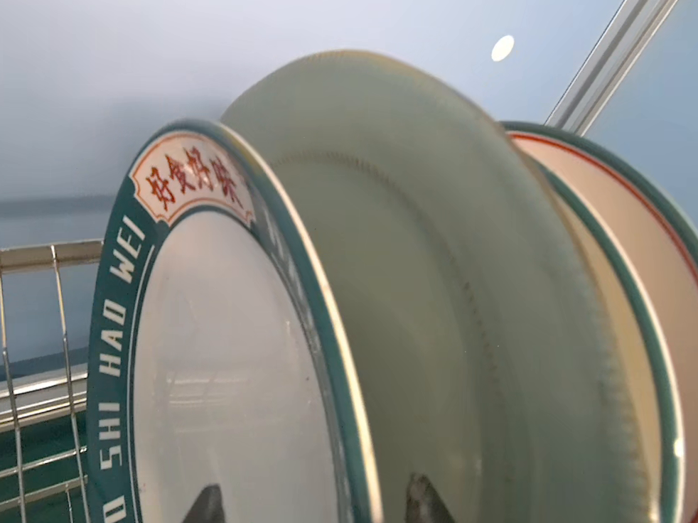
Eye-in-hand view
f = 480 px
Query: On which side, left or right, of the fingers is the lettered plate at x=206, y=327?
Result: Left.
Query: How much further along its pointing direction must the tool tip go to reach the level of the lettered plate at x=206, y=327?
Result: Roughly 6.5 cm.
